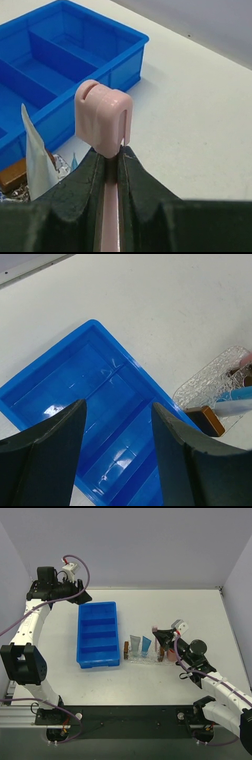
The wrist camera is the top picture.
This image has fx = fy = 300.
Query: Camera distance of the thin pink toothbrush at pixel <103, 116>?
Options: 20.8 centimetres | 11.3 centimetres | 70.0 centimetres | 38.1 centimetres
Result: 11.3 centimetres
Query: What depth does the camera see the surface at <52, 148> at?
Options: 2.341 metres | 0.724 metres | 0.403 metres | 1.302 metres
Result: 0.403 metres
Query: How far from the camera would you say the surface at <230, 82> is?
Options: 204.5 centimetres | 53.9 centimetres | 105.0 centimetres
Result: 53.9 centimetres
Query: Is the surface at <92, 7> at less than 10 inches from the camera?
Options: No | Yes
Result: No
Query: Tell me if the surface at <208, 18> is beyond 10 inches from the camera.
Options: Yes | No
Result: Yes
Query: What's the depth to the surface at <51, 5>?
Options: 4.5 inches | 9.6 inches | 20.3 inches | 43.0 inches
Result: 20.3 inches
